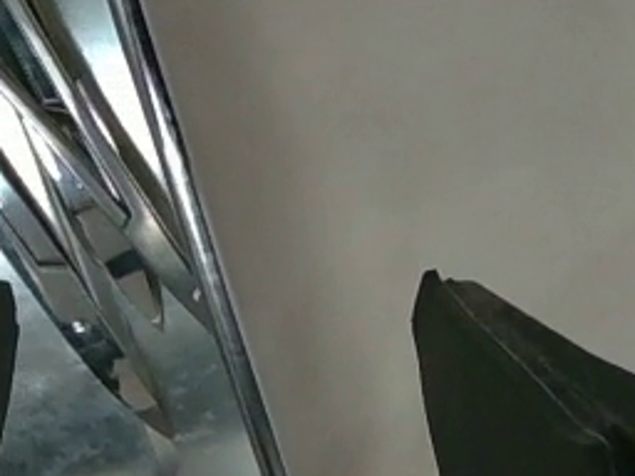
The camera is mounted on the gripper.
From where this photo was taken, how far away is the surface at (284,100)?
Around 8.3 in.

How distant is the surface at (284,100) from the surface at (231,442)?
Around 3.8 in.

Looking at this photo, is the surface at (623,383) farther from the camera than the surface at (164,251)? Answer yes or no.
No.

